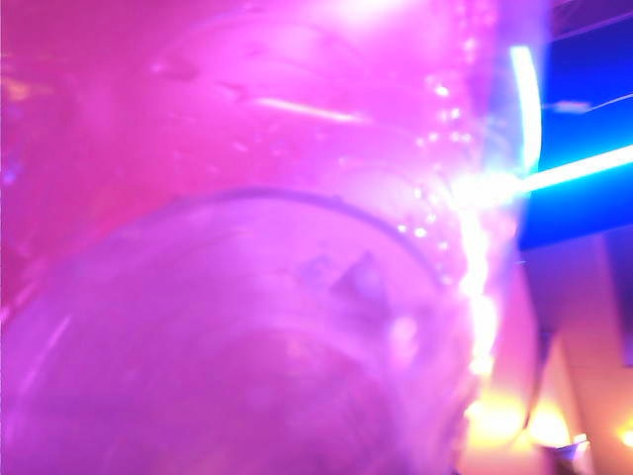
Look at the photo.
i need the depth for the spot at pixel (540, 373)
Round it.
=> 73 centimetres
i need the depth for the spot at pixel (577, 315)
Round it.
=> 110 centimetres
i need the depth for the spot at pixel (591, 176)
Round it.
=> 96 centimetres
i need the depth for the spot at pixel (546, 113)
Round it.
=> 97 centimetres
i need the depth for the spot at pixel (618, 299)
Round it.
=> 106 centimetres
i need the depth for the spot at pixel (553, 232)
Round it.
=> 107 centimetres
